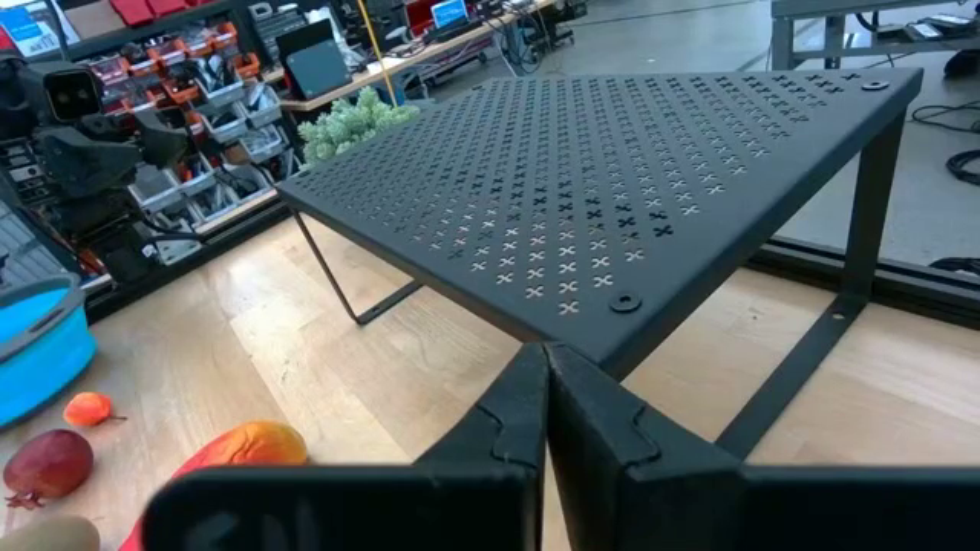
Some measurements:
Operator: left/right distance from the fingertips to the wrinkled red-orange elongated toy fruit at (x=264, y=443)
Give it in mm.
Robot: left by 143
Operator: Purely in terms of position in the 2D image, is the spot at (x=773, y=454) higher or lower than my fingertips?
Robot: lower
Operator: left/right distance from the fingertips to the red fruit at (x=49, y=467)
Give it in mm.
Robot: left by 326
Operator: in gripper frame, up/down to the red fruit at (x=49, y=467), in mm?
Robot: down by 192
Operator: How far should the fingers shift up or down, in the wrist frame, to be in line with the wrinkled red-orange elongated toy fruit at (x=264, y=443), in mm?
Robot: down by 132
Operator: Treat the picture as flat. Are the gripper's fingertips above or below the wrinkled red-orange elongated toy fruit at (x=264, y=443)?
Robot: above
